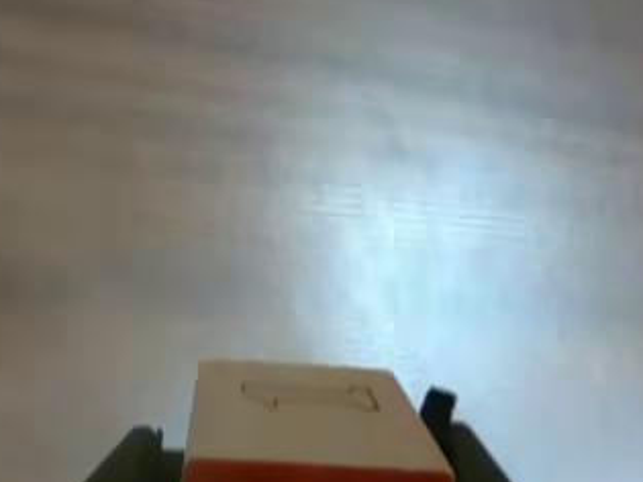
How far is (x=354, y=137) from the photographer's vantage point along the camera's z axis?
0.166 meters

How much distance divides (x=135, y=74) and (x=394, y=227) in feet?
0.273

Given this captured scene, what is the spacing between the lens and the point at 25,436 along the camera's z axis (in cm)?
20.3

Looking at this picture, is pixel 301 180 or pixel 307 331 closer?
pixel 301 180

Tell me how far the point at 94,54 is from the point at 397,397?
9.5 cm

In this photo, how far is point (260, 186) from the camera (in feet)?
0.549

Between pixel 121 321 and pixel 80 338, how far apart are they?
1.3cm

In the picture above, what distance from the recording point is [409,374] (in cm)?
23.0

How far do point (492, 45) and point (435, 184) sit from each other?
39 mm

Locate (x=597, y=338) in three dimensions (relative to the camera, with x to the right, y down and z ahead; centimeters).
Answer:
(9.6, 3.4, 24.4)

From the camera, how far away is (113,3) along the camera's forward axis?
0.428ft

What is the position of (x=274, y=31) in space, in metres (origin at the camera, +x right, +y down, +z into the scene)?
(-0.011, -0.046, 0.143)

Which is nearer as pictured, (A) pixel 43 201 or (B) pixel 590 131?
(A) pixel 43 201

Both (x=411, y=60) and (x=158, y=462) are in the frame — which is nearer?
(x=158, y=462)

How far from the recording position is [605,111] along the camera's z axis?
0.181 meters

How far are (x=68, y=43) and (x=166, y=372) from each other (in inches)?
4.17

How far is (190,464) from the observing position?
0.068m

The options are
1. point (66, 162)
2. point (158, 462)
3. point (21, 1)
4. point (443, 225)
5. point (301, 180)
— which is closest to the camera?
point (158, 462)

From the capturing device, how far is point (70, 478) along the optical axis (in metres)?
0.221

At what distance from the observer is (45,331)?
0.586 feet

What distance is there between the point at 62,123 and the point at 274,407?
93 mm

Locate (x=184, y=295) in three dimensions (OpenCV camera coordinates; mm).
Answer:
(-39, 15, 183)

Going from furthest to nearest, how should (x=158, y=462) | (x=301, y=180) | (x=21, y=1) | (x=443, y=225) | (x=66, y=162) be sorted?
(x=443, y=225) → (x=301, y=180) → (x=66, y=162) → (x=21, y=1) → (x=158, y=462)
